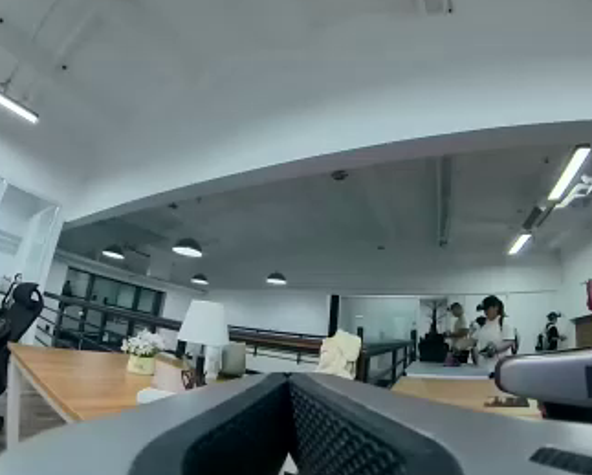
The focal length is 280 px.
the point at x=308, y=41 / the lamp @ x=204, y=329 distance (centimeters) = 249
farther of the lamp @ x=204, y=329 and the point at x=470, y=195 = point at x=470, y=195
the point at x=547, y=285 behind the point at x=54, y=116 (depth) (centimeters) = 134
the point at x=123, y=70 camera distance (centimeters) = 274
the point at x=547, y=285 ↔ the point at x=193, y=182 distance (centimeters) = 663
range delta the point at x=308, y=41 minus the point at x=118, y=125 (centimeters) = -137
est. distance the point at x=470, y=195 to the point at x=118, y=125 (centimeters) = 560
